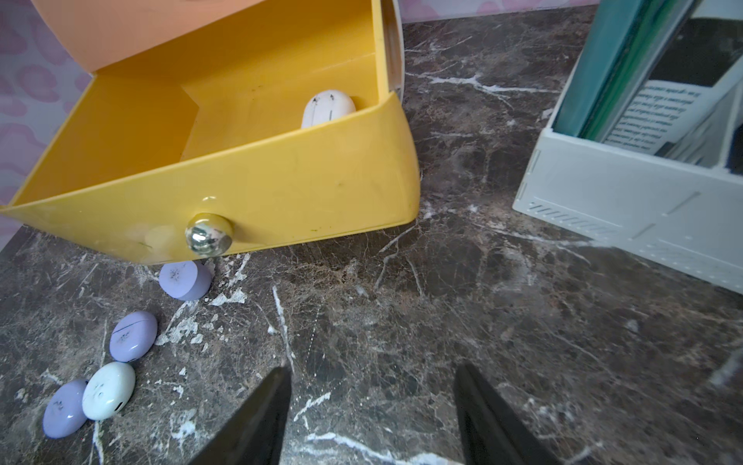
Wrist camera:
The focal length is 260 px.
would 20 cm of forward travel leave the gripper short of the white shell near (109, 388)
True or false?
false

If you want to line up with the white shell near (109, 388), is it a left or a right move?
left

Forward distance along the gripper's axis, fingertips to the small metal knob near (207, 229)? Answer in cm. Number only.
6.0

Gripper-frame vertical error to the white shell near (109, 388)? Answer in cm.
down 16.0

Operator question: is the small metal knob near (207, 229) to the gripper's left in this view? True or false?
true

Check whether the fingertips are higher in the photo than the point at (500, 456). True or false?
true

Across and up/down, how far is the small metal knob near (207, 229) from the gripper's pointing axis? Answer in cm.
left 8.6, up 2.8

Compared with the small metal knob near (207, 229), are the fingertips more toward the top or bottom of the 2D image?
bottom

